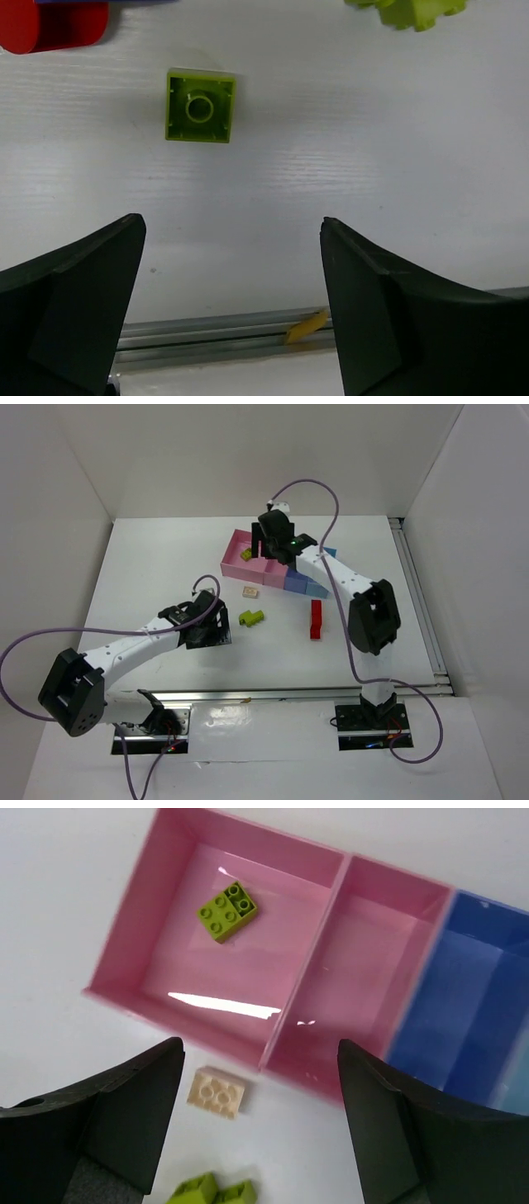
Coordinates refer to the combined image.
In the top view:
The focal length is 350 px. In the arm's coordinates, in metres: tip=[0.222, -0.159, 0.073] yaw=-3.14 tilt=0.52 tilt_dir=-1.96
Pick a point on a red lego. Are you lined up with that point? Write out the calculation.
Red lego: pixel (37, 20)
Going straight down, the gripper lands at: (209, 171)
Error right in the image ≈ -0.063 m
Error up in the image ≈ 0.078 m
Image right, in the arm's axes = (cos(yaw), sin(yaw)) = (cos(-3.14), sin(-3.14)) = (-1.000, -0.002)
Image up, in the arm's axes = (-sin(yaw), cos(yaw)) = (0.002, -1.000)
Move = error right × image right + error up × image up = -0.063 × (-1.000, -0.002) + 0.078 × (0.002, -1.000) = (0.063, -0.078) m
New position = tip + move = (0.222, -0.159) + (0.063, -0.078) = (0.285, -0.237) m
Distance to move = √(0.063² + (-0.078)²) = 0.100 m
Lined up (within 0.02 m)? 0.100 ≥ 0.02, so no
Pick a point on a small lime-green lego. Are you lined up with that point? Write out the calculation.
Small lime-green lego: pixel (199, 106)
Going straight down, the gripper lands at: (209, 171)
Error right in the image ≈ -0.006 m
Error up in the image ≈ 0.041 m
Image right, in the arm's axes = (cos(yaw), sin(yaw)) = (cos(-3.14), sin(-3.14)) = (-1.000, -0.002)
Image up, in the arm's axes = (-sin(yaw), cos(yaw)) = (0.002, -1.000)
Move = error right × image right + error up × image up = -0.006 × (-1.000, -0.002) + 0.041 × (0.002, -1.000) = (0.006, -0.041) m
New position = tip + move = (0.222, -0.159) + (0.006, -0.041) = (0.228, -0.200) m
Distance to move = √(0.006² + (-0.041)²) = 0.041 m
Lined up (within 0.02 m)? 0.041 ≥ 0.02, so no
